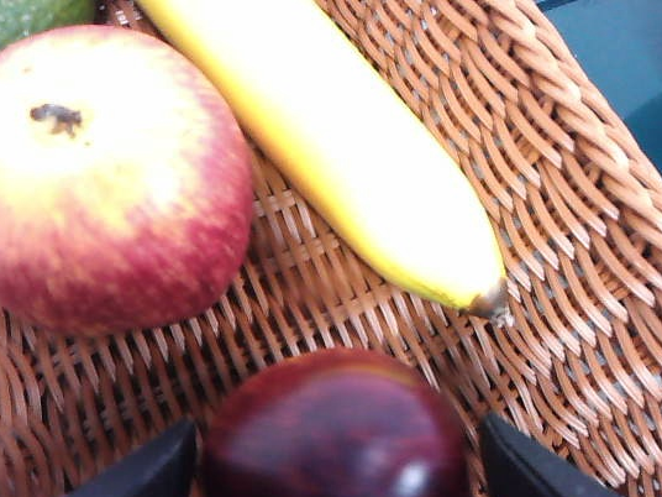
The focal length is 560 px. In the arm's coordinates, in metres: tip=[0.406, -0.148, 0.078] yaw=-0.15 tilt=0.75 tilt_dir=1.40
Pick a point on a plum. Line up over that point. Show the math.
Plum: pixel (337, 475)
Going straight down, the gripper lands at: (345, 432)
Gap right in the picture ≈ -0.002 m
Gap up in the picture ≈ -0.011 m
Picture right, in the arm's axes = (cos(yaw), sin(yaw)) = (cos(-0.15), sin(-0.15)) = (0.989, -0.149)
Picture up, in the arm's axes = (-sin(yaw), cos(yaw)) = (0.149, 0.989)
Move = gap right * picture right + gap up * picture up = -0.002 * (0.989, -0.149) + (-0.011) * (0.149, 0.989) = (-0.004, -0.011) m
Goal = tip + move = (0.406, -0.148) + (-0.004, -0.011) = (0.402, -0.159) m
Distance to move = sqrt((-0.004)^2 + (-0.011)^2) = 0.012 m
Already lined up (within 0.02 m)? 0.012 < 0.02, so yes
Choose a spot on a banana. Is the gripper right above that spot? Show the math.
Banana: pixel (343, 162)
Going straight down, the gripper lands at: (345, 432)
Gap right in the picture ≈ 0.000 m
Gap up in the picture ≈ 0.069 m
Picture right, in the arm's axes = (cos(yaw), sin(yaw)) = (cos(-0.15), sin(-0.15)) = (0.989, -0.149)
Picture up, in the arm's axes = (-sin(yaw), cos(yaw)) = (0.149, 0.989)
Move = gap right * picture right + gap up * picture up = 0.000 * (0.989, -0.149) + 0.069 * (0.149, 0.989) = (0.010, 0.068) m
Goal = tip + move = (0.406, -0.148) + (0.010, 0.068) = (0.416, -0.080) m
Distance to move = sqrt(0.010^2 + 0.068^2) = 0.069 m
Lined up (within 0.02 m)? 0.069 >= 0.02, so no
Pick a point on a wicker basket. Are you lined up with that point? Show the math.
Wicker basket: pixel (603, 298)
Going straight down, the gripper lands at: (345, 432)
Gap right in the picture ≈ 0.065 m
Gap up in the picture ≈ 0.033 m
Picture right, in the arm's axes = (cos(yaw), sin(yaw)) = (cos(-0.15), sin(-0.15)) = (0.989, -0.149)
Picture up, in the arm's axes = (-sin(yaw), cos(yaw)) = (0.149, 0.989)
Move = gap right * picture right + gap up * picture up = 0.065 * (0.989, -0.149) + 0.033 * (0.149, 0.989) = (0.069, 0.023) m
Goal = tip + move = (0.406, -0.148) + (0.069, 0.023) = (0.475, -0.125) m
Distance to move = sqrt(0.069^2 + 0.023^2) = 0.073 m
Lined up (within 0.02 m)? 0.073 >= 0.02, so no
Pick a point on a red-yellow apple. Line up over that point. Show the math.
Red-yellow apple: pixel (90, 173)
Going straight down, the gripper lands at: (345, 432)
Gap right in the picture ≈ -0.050 m
Gap up in the picture ≈ 0.045 m
Picture right, in the arm's axes = (cos(yaw), sin(yaw)) = (cos(-0.15), sin(-0.15)) = (0.989, -0.149)
Picture up, in the arm's axes = (-sin(yaw), cos(yaw)) = (0.149, 0.989)
Move = gap right * picture right + gap up * picture up = -0.050 * (0.989, -0.149) + 0.045 * (0.149, 0.989) = (-0.043, 0.052) m
Goal = tip + move = (0.406, -0.148) + (-0.043, 0.052) = (0.363, -0.096) m
Distance to move = sqrt((-0.043)^2 + 0.052^2) = 0.067 m
Already lined up (within 0.02 m)? 0.067 >= 0.02, so no
